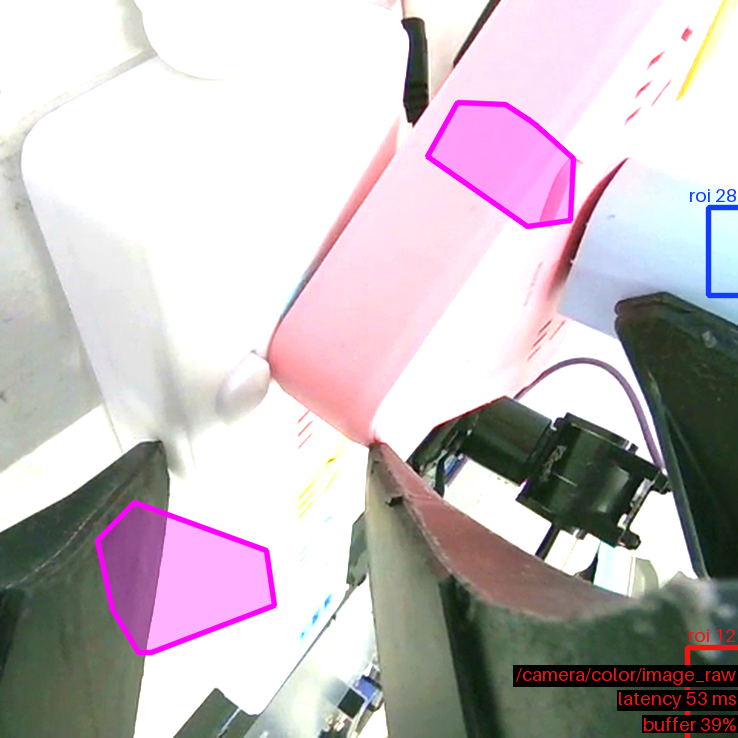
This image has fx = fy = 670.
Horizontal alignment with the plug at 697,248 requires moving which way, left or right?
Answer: right
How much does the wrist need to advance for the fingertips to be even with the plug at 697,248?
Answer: around 3.6 centimetres
